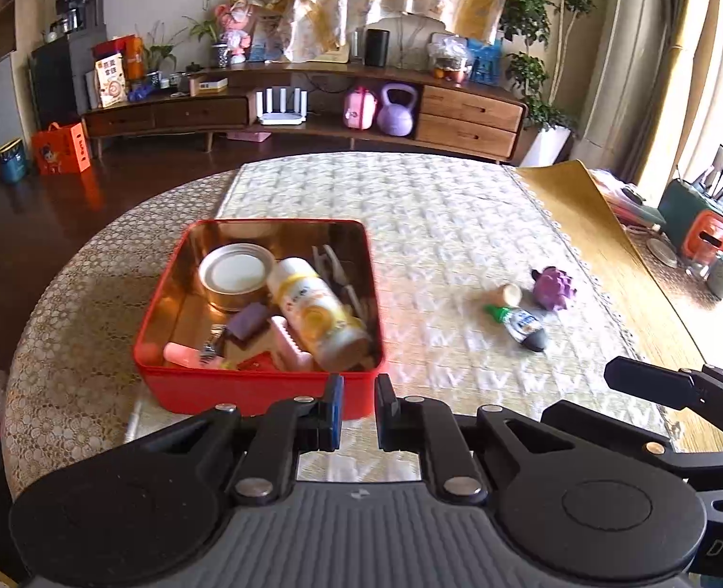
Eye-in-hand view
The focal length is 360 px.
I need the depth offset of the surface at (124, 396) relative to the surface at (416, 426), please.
6.3 inches.
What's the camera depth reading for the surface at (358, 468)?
9.3 inches.
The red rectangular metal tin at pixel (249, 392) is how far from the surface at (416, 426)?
6.4 inches.
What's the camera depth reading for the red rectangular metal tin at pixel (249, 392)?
8.9 inches.
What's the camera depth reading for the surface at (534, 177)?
25.8 inches.
